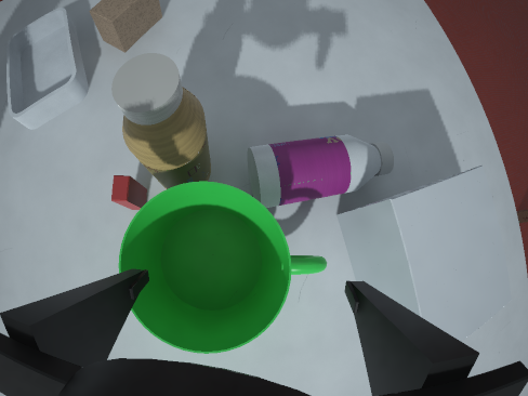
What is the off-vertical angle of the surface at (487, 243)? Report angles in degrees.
Around 90 deg.
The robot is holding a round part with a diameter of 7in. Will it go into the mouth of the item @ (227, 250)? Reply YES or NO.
NO.
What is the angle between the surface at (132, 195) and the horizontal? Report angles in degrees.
Around 89 deg.
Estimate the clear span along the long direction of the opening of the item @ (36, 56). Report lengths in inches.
Around 5in.
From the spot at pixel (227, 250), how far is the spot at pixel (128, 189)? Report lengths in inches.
Around 4in.
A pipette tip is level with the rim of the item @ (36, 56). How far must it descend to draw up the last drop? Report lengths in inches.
Around 1in.
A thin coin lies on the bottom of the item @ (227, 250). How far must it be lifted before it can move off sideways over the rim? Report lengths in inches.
Around 4in.
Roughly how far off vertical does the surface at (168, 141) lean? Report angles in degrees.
Around 21 deg.
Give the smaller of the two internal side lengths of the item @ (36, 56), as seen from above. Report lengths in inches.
Around 3in.
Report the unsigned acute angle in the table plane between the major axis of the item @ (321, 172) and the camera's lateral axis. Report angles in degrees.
Around 11 deg.
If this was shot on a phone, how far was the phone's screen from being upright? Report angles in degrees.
Around 78 deg.
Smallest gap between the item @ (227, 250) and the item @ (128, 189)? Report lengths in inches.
Around 1in.
